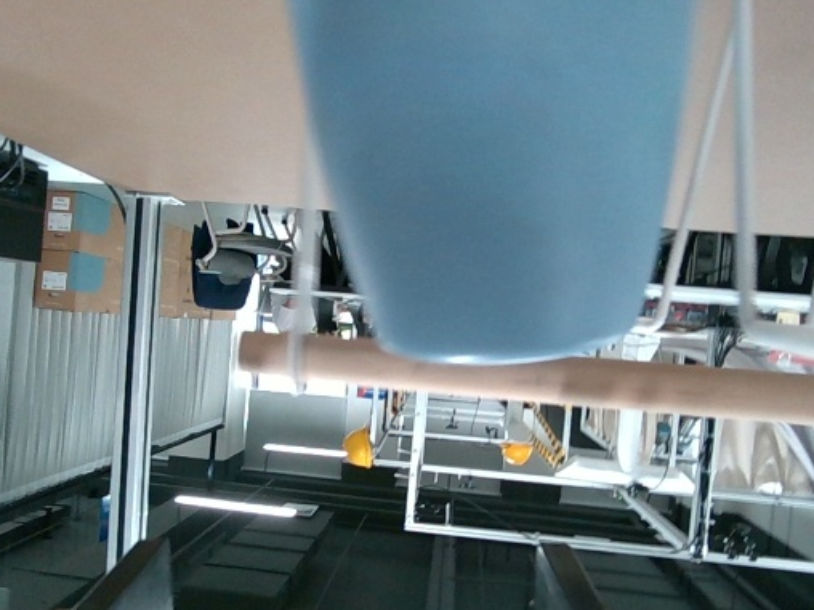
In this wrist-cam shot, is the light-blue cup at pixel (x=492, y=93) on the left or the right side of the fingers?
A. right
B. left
A
